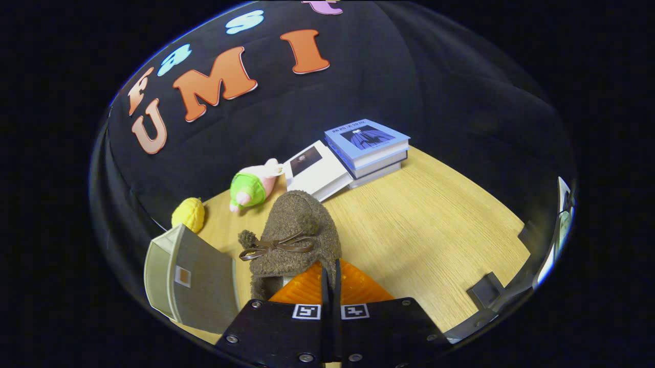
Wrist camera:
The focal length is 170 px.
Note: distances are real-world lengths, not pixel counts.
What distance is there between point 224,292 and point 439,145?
44.2 inches
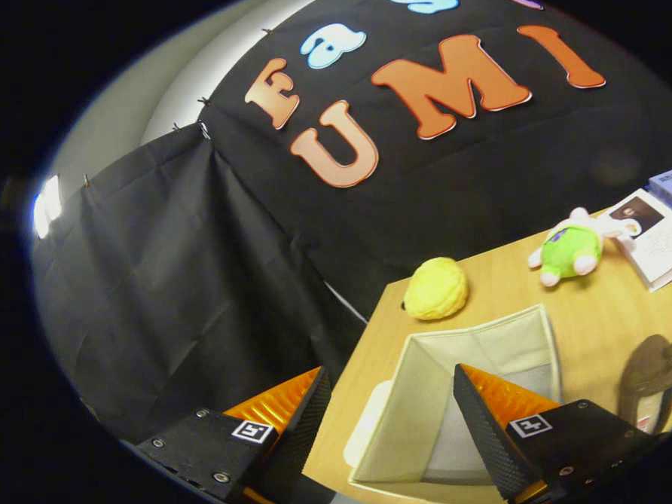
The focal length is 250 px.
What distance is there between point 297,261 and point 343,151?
20.8 inches
